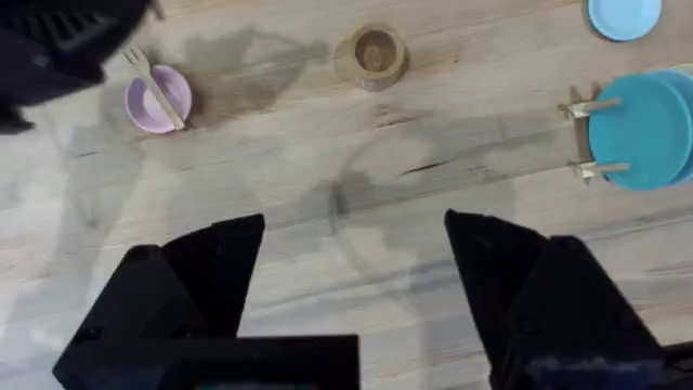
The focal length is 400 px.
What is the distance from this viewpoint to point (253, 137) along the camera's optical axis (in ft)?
1.548

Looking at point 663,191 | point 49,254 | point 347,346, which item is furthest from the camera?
point 49,254

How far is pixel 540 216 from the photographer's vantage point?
460 mm

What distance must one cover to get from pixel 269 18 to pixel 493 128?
0.293 m

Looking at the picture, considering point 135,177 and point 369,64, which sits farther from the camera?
point 135,177

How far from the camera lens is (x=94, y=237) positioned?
18.99 inches

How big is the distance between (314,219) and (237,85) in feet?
0.604

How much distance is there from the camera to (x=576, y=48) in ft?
1.490

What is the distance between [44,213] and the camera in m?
0.484

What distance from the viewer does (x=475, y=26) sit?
0.458 meters

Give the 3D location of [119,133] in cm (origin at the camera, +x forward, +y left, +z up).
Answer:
(47.8, 28.0, 6.7)

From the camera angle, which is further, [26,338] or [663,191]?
[26,338]

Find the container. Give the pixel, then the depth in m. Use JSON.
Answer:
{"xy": [374, 54], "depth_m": 0.440}

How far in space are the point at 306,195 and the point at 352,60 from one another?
6.42 inches

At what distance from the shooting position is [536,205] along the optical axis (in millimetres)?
460

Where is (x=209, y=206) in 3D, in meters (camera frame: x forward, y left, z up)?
(0.476, 0.170, -0.020)

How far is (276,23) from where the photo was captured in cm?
46.8

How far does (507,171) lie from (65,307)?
0.558 meters
